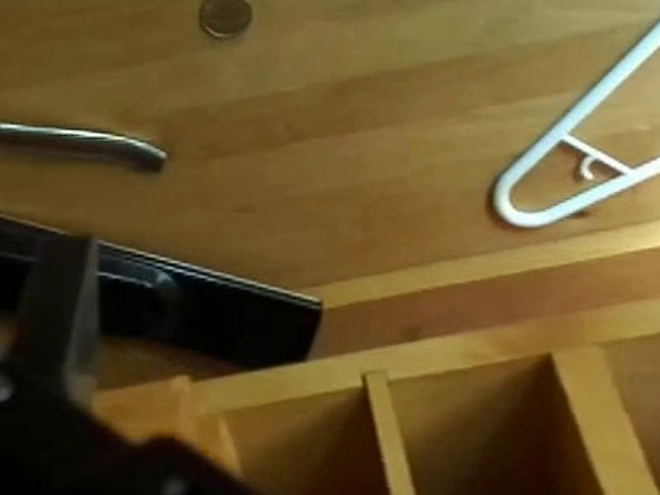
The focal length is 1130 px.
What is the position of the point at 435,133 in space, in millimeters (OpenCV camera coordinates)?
(52, -58, 585)

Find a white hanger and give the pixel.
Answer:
(583, 109)

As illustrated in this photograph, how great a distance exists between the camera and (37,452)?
0.337 ft

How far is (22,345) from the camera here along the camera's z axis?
0.13 m

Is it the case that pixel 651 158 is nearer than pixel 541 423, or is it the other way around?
pixel 541 423

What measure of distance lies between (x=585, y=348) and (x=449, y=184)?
16.7 centimetres

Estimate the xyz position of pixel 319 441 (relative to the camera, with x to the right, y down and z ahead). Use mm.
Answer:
(-6, 79, 475)

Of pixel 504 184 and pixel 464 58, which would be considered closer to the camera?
pixel 464 58

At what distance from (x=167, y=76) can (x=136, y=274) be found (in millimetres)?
111

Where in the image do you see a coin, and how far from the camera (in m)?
(226, 14), 0.520 m

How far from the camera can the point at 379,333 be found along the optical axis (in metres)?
0.64

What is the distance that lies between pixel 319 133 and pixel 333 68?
0.04 meters

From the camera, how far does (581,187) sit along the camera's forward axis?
62.3 cm

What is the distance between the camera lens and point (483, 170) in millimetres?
605

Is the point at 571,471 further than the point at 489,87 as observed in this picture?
No

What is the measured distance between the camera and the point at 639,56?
56.9 centimetres

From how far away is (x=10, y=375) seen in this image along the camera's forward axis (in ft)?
0.38

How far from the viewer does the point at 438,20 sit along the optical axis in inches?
21.27

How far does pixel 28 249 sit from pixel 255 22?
0.546 feet
